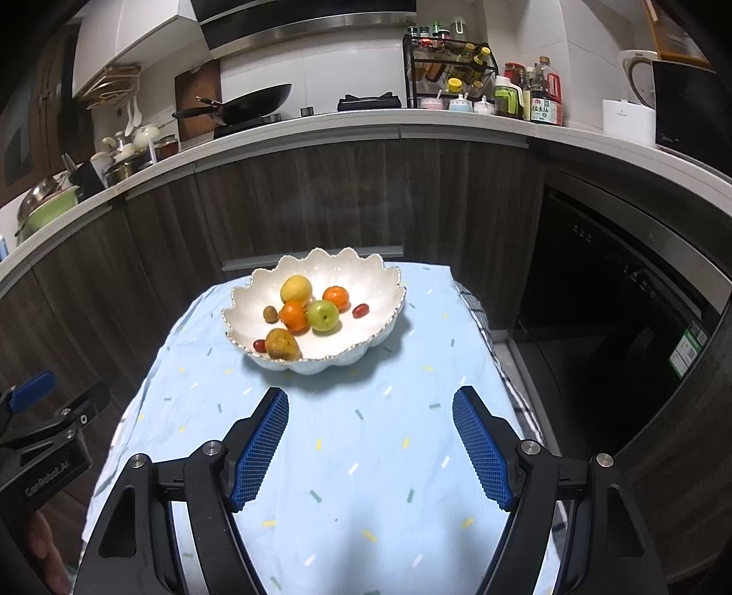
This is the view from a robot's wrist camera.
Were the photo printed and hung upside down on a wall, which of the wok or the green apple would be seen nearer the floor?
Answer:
the wok
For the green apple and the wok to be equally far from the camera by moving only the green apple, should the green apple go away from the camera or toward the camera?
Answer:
away from the camera
